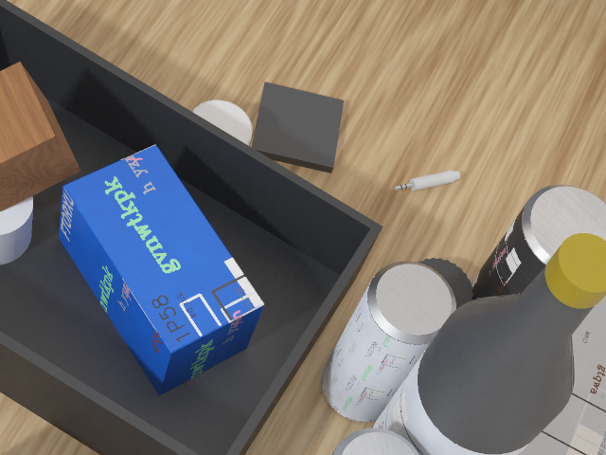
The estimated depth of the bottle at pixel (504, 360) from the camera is 65 cm.
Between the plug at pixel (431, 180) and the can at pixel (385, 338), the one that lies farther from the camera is the plug.
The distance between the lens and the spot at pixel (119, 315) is 84 cm.
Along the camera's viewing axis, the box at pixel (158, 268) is 81 cm out.
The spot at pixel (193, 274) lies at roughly 81 cm from the camera.
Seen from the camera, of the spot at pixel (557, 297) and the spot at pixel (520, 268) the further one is the spot at pixel (520, 268).
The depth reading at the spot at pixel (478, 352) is 66 cm.
